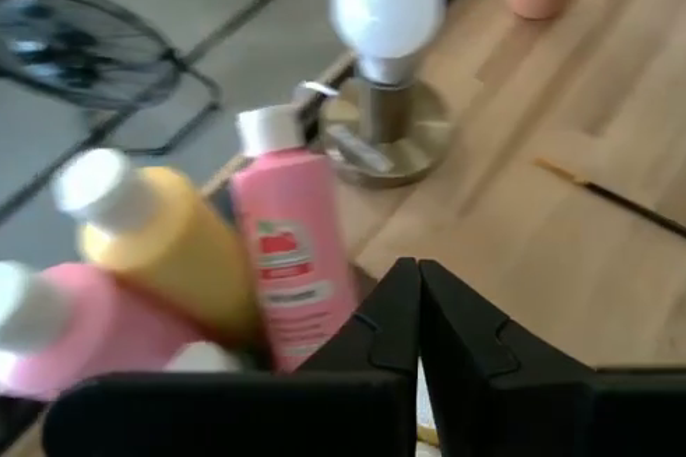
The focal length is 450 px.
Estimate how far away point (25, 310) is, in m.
0.144
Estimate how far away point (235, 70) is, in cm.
169.1
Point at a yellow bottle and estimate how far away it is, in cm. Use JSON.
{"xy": [154, 235], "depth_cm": 17.2}
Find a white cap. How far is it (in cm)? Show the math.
Location: (4, 312)
Endpoints: (0, 348), (9, 262)
Apparent size = √((9 - 0)² + (348 - 262)²) = 86 px
Physical size ≈ 2.8 cm
Distance = focal length × physical size / apparent size = 450 × 2.8 / 86 = 14.7 cm
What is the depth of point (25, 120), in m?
1.709
